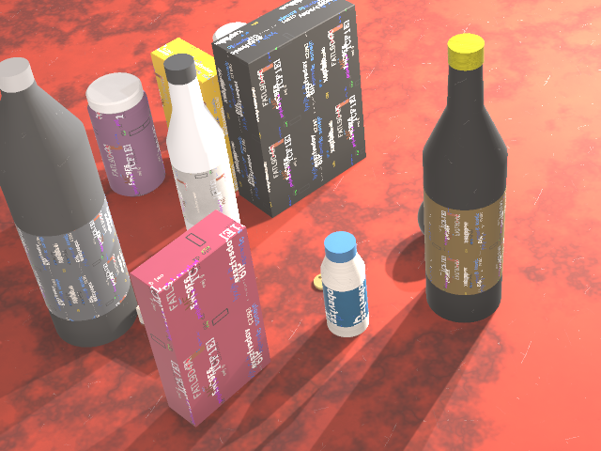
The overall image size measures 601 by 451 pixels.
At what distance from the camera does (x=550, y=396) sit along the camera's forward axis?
945 millimetres

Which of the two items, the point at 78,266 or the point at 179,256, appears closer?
the point at 179,256

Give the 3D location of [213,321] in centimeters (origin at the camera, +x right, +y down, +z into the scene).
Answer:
(-7.7, 8.5, 91.1)

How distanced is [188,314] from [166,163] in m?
0.416

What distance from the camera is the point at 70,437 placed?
38.04 inches

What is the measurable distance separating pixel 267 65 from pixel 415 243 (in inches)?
9.88

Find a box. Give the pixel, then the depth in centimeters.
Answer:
(292,101), 109.6 centimeters

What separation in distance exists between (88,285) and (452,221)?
1.158 feet

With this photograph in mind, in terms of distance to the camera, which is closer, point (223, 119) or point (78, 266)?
point (78, 266)

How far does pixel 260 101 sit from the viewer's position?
1.064 metres

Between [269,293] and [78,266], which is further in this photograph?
[269,293]

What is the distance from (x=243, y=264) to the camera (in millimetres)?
909

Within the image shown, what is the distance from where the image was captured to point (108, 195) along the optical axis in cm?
122.6

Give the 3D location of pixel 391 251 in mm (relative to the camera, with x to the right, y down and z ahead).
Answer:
(98, 28, 1108)

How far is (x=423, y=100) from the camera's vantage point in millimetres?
1305

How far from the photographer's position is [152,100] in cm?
136.6

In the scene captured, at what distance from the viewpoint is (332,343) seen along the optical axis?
1020 mm

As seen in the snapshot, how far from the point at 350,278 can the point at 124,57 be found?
0.632 meters
